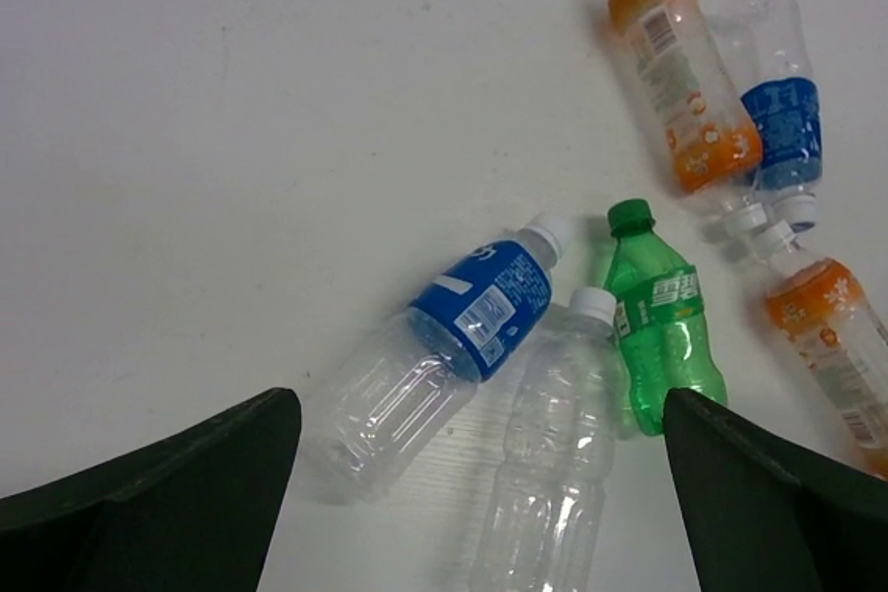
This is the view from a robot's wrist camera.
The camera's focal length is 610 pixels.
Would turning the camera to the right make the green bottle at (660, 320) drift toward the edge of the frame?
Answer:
No
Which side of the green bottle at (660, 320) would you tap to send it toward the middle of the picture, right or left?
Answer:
Right
